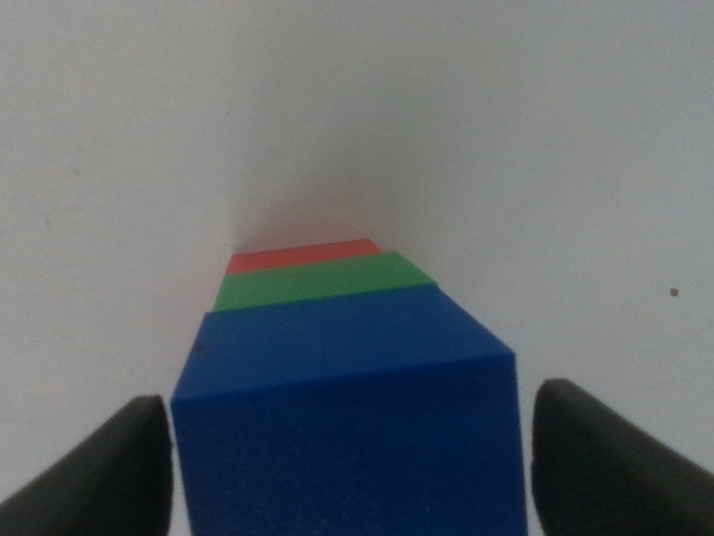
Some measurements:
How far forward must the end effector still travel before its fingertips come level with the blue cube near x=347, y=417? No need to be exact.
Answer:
approximately 8 mm
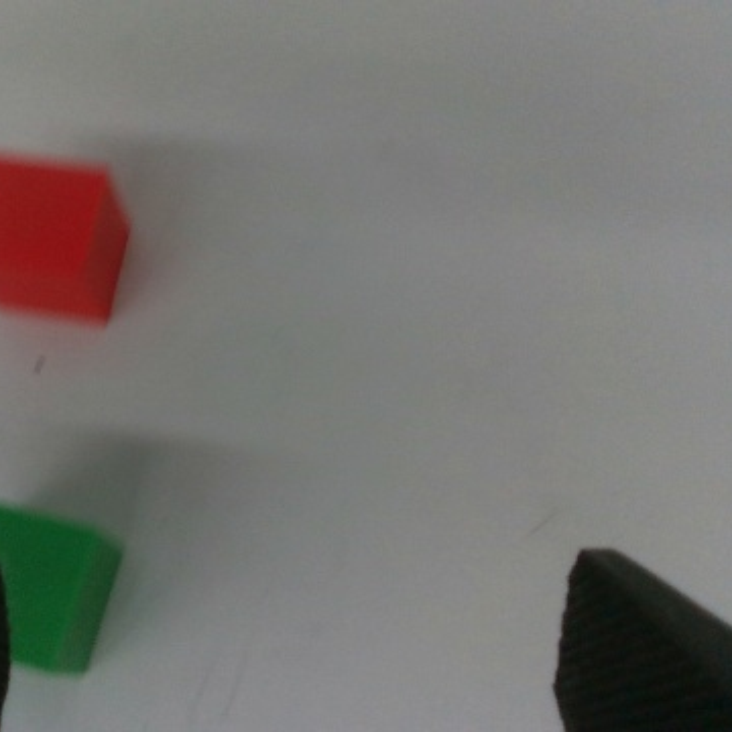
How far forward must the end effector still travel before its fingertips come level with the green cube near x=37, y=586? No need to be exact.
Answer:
approximately 155 mm
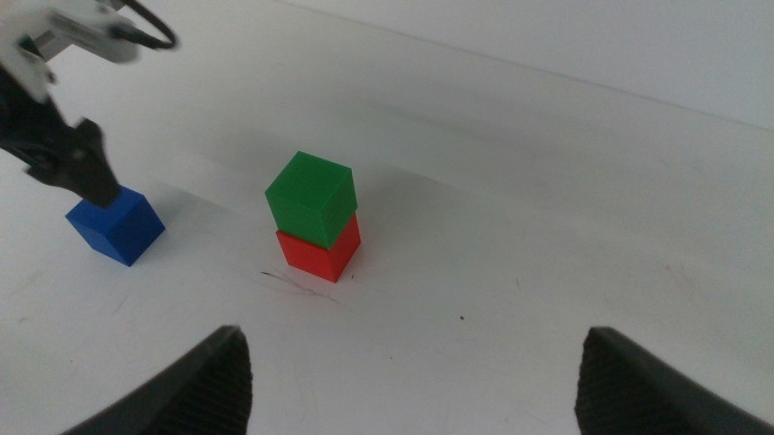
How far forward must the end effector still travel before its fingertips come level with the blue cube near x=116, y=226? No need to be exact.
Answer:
approximately 342 mm
